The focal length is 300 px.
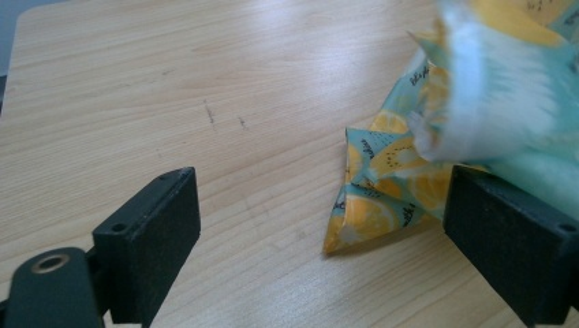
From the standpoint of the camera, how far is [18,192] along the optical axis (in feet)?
0.630

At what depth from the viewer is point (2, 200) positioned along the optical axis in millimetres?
188

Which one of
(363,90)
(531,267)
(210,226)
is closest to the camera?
(531,267)

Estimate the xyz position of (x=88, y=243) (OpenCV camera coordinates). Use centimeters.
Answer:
(-11.6, 4.6, 16.9)

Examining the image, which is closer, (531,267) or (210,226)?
(531,267)

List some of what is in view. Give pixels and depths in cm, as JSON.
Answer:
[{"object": "bag", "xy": [383, 198], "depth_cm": 15.4}]

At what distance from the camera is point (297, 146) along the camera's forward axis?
8.39 inches

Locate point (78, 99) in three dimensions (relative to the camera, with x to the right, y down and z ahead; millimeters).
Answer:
(-179, -55, 249)

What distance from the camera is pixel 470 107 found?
0.251 feet

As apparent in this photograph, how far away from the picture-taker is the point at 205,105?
242 mm

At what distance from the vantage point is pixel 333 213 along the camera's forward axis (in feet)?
0.538

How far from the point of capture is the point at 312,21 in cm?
32.8

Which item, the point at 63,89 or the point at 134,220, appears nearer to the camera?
the point at 134,220

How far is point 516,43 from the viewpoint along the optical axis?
7.9 centimetres

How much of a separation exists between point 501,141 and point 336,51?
0.780ft

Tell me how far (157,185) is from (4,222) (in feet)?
0.550

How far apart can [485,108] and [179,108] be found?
0.714ft

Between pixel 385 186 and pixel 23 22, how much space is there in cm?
42.8
